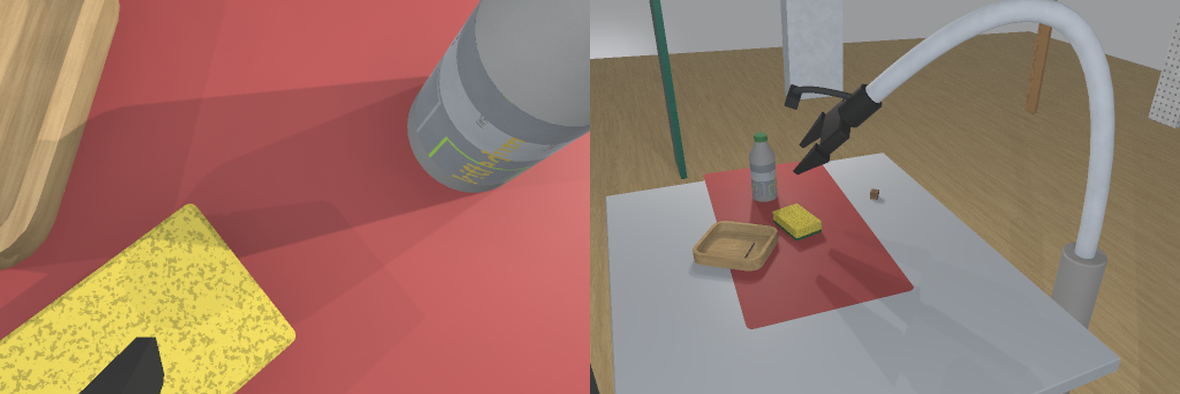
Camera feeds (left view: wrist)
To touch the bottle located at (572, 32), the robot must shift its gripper 5.1cm right, 5.0cm up and 6.7cm forward.
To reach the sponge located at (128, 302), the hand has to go left.
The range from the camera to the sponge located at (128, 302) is 22.4cm.
